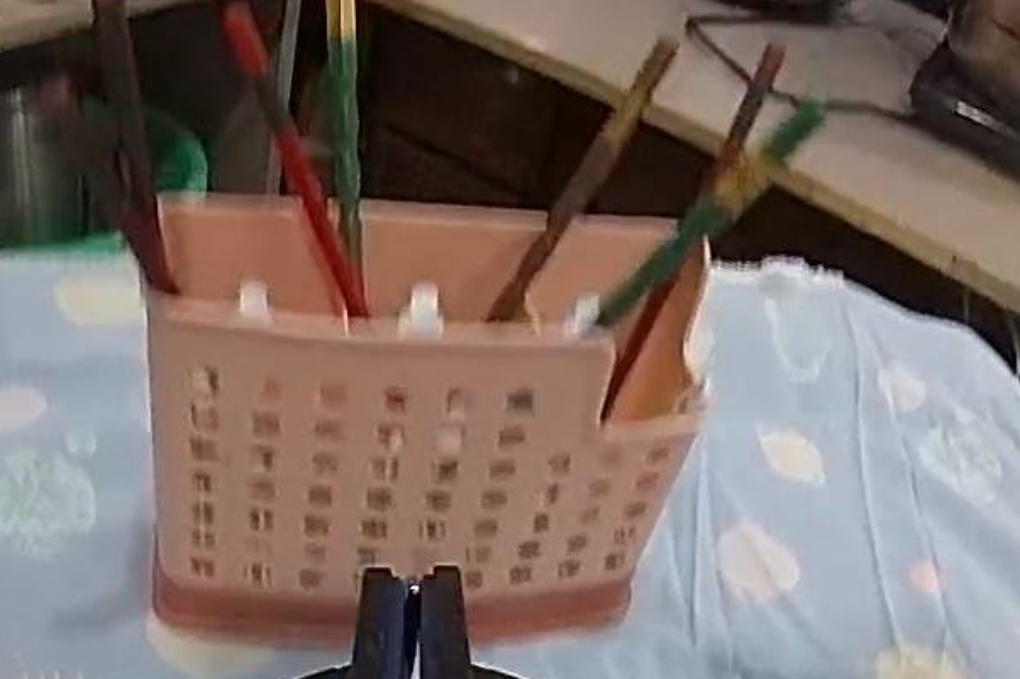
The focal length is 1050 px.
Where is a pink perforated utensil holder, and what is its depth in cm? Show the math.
Position in the image: (321, 444)
Edge pixels: (151, 415), (696, 434)
Span in pixels = √((696 - 151)² + (434 - 415)²) = 545 px
Real span ≈ 17.7 cm
Depth = focal length × real span / span in pixels = 1050 × 17.7 / 545 = 34.1 cm
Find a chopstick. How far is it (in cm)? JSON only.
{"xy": [602, 154], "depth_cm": 34.4}
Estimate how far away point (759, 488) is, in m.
0.471
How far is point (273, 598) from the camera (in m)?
0.363
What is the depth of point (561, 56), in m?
0.817
